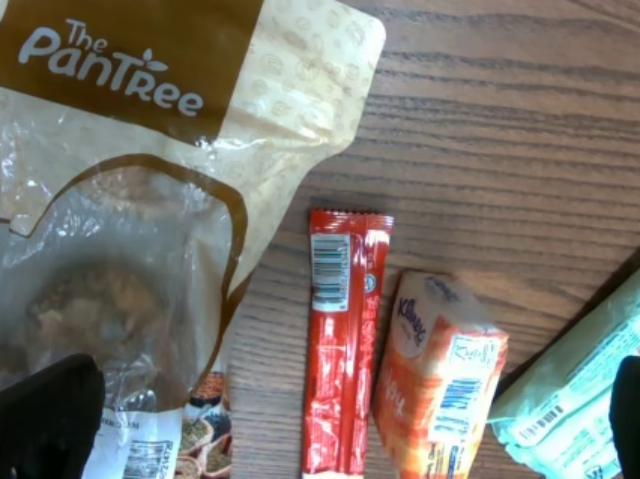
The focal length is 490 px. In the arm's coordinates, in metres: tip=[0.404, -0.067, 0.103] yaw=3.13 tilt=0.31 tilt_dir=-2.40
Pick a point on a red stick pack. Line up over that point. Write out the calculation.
Red stick pack: at (347, 233)
Where the gripper would land: (287, 228)
Offset right in the picture ≈ 0.024 m
Offset up in the picture ≈ -0.001 m
Picture right, in the arm's axes = (cos(yaw), sin(yaw)) = (cos(3.13), sin(3.13)) = (-1.000, 0.012)
Picture up, in the arm's axes = (-sin(yaw), cos(yaw)) = (-0.012, -1.000)
Move = offset right × picture right + offset up × picture up = 0.024 × (-1.000, 0.012) + (-0.001) × (-0.012, -1.000) = (-0.024, 0.001) m
Goal = tip + move = (0.404, -0.067) + (-0.024, 0.001) = (0.380, -0.066) m
Distance to move = √((-0.024)² + 0.001²) = 0.024 m
Already lined up (within 0.02 m)? 0.024 ≥ 0.02, so no
